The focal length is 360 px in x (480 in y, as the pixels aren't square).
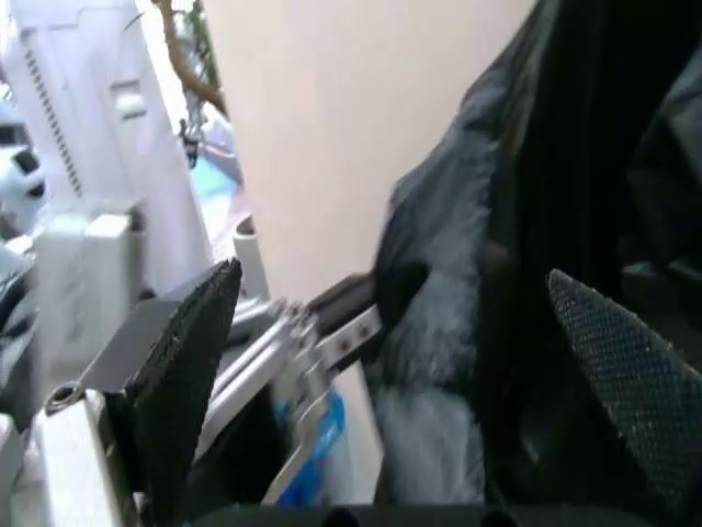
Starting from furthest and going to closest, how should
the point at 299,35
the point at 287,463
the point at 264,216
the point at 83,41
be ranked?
the point at 83,41 > the point at 264,216 > the point at 299,35 > the point at 287,463

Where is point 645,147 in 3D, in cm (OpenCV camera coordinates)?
(16.1, -4.9, 19.2)

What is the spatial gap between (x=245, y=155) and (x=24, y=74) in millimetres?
740

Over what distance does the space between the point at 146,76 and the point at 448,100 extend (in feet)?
3.42

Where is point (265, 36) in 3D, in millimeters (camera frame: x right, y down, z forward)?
(-105, -218, 449)

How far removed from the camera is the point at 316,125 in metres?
0.44

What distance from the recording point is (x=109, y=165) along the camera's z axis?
1.00 m

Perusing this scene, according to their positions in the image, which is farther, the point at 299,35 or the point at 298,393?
the point at 299,35

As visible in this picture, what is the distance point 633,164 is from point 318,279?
403mm

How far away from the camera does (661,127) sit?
18.4 cm

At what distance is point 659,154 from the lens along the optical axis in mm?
187

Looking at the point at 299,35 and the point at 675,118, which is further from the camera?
the point at 299,35

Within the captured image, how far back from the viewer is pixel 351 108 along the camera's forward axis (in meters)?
0.40

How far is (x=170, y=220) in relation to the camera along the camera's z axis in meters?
1.11

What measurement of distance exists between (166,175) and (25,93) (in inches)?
13.48

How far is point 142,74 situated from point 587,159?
1.17m

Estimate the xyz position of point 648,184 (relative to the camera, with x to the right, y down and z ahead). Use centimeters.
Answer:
(16.4, -3.4, 19.3)

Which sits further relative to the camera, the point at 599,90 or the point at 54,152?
the point at 54,152

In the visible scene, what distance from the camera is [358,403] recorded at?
577mm

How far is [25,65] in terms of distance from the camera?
867 mm

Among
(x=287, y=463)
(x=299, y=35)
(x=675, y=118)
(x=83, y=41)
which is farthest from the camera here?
(x=83, y=41)

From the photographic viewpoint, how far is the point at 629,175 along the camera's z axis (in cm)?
20.1

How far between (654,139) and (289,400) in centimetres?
21.2
